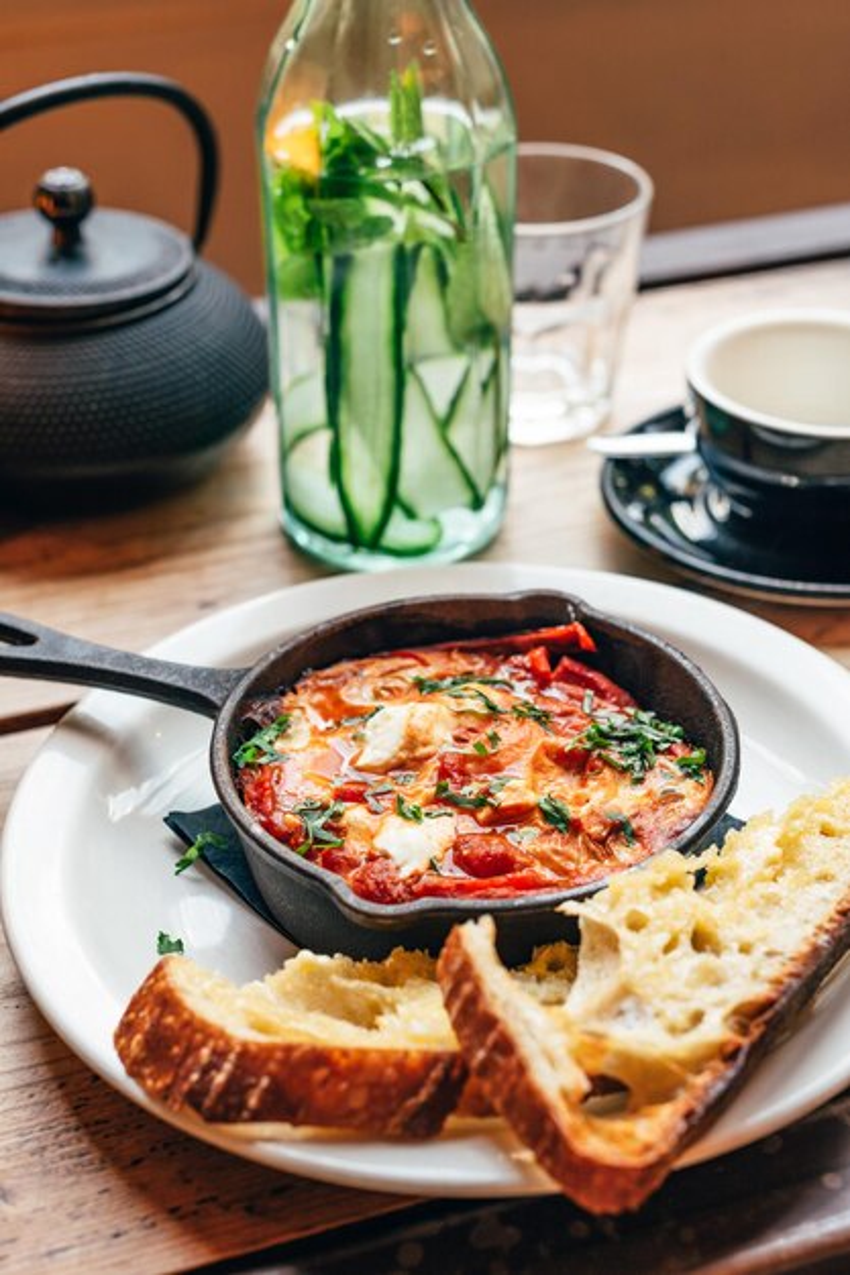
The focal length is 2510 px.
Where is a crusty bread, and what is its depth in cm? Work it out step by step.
Pixel: (310, 1041)
Opposite edges: (115, 1041), (547, 992)
Apparent span = sqrt((547 - 115)**2 + (1041 - 992)**2) = 435 px
Real span ~ 10.9 cm
Distance from the camera = focal length * real span / apparent span = 2510 * 10.9 / 435 = 62.9 cm
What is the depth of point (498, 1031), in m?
0.61
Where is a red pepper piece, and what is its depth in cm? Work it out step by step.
Pixel: (526, 640)
Opposite edges: (433, 648), (590, 636)
Apparent span = sqrt((590 - 433)**2 + (648 - 636)**2) = 157 px
Real span ~ 4.9 cm
Distance from the camera = focal length * real span / apparent span = 2510 * 4.9 / 157 = 78.3 cm
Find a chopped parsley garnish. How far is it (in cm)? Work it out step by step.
Pixel: (628, 740)
Opposite edges: (571, 744), (683, 736)
Apparent span = sqrt((683 - 571)**2 + (744 - 736)**2) = 112 px
Real span ~ 3.3 cm
Distance from the camera = focal length * real span / apparent span = 2510 * 3.3 / 112 = 74.0 cm
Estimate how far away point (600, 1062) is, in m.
0.62
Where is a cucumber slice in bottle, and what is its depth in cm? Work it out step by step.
Pixel: (367, 383)
Opposite edges: (363, 546), (369, 249)
Apparent span = sqrt((369 - 363)**2 + (546 - 249)**2) = 297 px
Real span ~ 10.0 cm
Distance from the camera = focal length * real span / apparent span = 2510 * 10.0 / 297 = 84.5 cm
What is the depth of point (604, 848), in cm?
69.4
